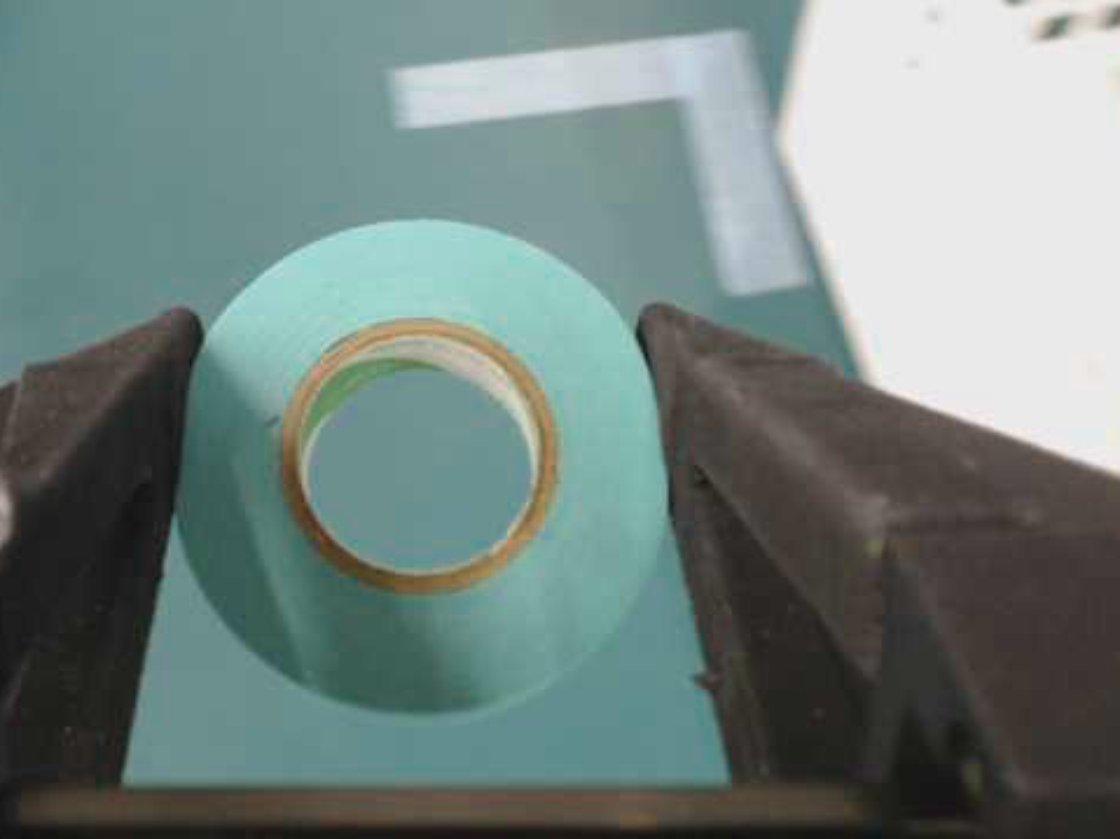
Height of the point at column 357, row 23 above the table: 0 cm
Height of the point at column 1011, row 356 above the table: 8 cm
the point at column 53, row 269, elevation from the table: 0 cm
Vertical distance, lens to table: 31 cm
